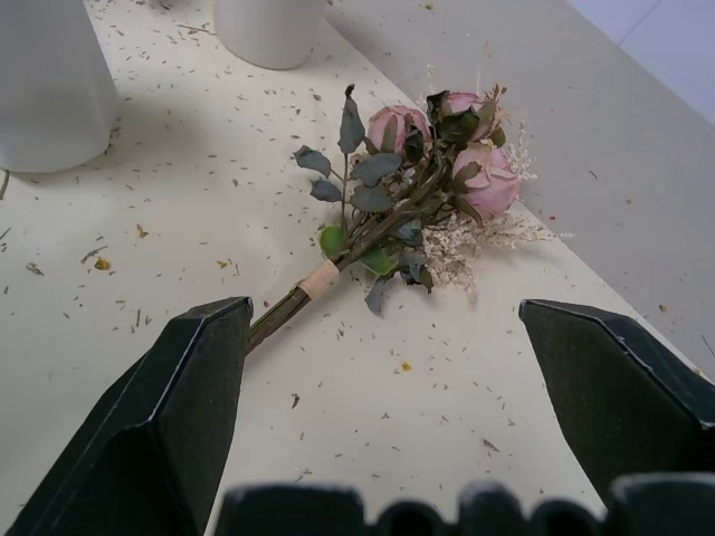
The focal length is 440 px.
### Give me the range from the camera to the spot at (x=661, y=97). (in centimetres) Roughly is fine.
The spot at (x=661, y=97) sits about 57 centimetres away.

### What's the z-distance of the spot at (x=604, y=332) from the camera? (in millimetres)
About 74 millimetres from the camera.

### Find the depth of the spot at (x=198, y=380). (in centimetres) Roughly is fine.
It's 7 centimetres away.

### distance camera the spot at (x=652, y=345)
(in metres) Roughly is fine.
Looks like 0.07 metres.

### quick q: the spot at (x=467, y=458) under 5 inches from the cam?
nope

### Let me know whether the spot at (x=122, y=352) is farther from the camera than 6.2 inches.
yep

